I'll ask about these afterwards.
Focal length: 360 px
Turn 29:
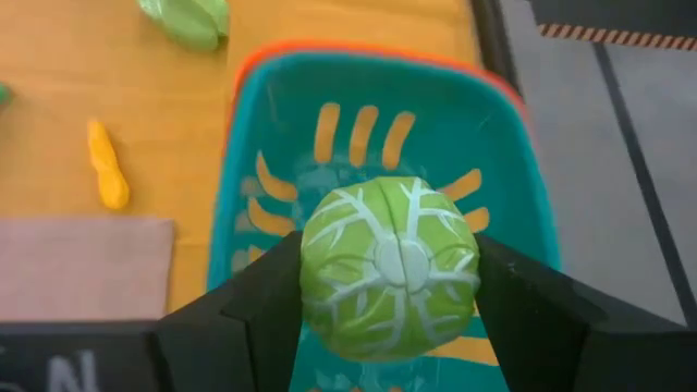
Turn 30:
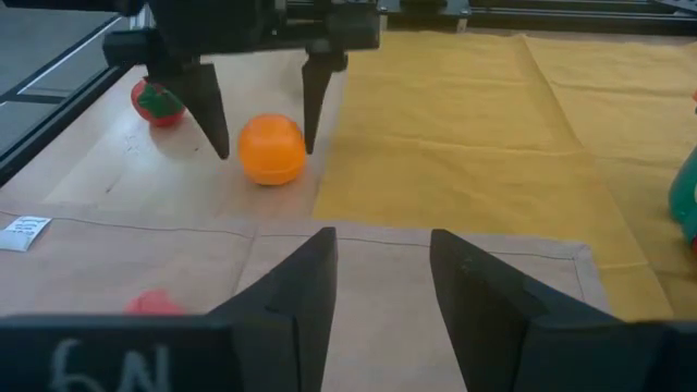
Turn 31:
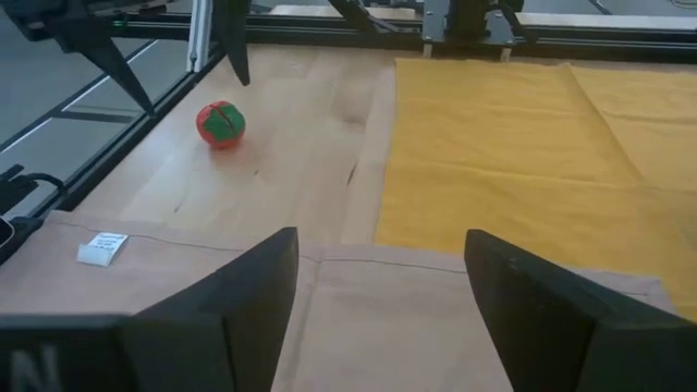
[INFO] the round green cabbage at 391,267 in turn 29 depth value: 0.08 m.
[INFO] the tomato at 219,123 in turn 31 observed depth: 0.33 m.
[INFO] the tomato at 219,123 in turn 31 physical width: 0.04 m.
